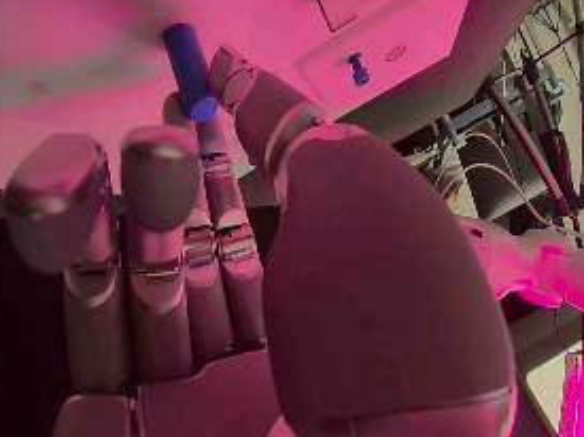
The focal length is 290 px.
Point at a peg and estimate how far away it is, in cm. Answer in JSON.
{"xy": [187, 68], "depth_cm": 12.1}
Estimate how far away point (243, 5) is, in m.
0.142
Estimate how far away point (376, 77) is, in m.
0.283
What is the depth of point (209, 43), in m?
0.158
